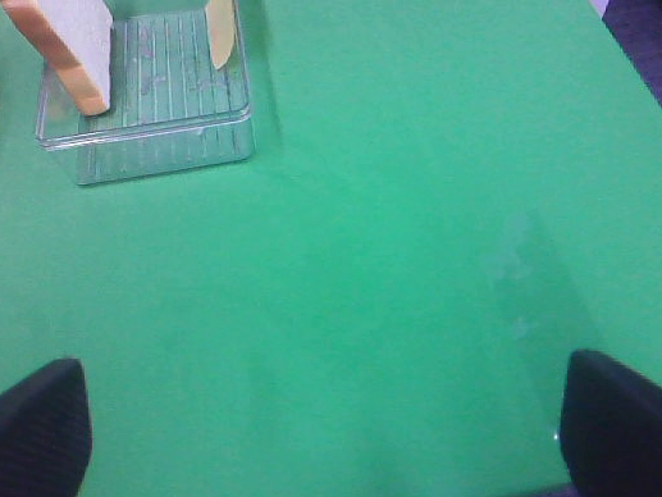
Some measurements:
The range from the camera to pixel (179, 81) is 475 millimetres.
The 3D distance between pixel (68, 249) and pixel (45, 174) comes to 68 millimetres.
Pixel (246, 328) and pixel (127, 209) sit about 120 millimetres from each other.
The vector from pixel (55, 422) to pixel (179, 81) has a length of 407 millimetres.
Along the camera's viewing axis, pixel (68, 249) is 395 millimetres out.
